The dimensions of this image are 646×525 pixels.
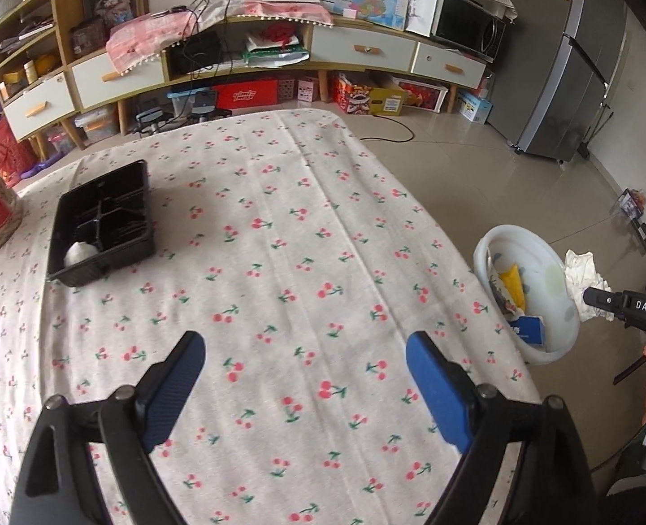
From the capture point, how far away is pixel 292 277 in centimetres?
21.3

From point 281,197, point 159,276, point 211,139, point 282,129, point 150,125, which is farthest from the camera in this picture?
point 150,125

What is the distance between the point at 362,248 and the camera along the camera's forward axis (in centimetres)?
23.7

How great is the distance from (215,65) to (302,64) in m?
0.335

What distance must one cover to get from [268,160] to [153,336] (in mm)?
214

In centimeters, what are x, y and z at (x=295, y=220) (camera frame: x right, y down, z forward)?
(-2.5, -3.8, 24.5)

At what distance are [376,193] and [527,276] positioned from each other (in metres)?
0.284

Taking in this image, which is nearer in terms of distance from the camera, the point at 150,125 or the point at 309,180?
the point at 309,180

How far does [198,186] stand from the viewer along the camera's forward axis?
0.255m

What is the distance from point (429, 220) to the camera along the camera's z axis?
279mm

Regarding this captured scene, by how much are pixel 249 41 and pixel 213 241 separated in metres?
1.041

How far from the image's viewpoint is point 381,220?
261mm

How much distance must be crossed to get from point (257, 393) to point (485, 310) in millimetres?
209

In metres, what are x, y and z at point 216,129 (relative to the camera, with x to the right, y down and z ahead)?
(-0.140, -0.179, 0.319)

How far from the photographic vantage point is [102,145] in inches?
31.29

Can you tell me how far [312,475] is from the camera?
0.440 feet

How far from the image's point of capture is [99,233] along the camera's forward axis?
18.1cm

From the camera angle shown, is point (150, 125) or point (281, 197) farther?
point (150, 125)

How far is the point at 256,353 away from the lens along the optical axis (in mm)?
177

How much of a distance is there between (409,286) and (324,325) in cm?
8.0

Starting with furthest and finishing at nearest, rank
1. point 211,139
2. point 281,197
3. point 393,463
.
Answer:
1. point 211,139
2. point 281,197
3. point 393,463

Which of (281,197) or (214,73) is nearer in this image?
(281,197)

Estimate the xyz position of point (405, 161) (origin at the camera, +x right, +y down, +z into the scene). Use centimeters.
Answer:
(29.7, -35.6, 90.0)
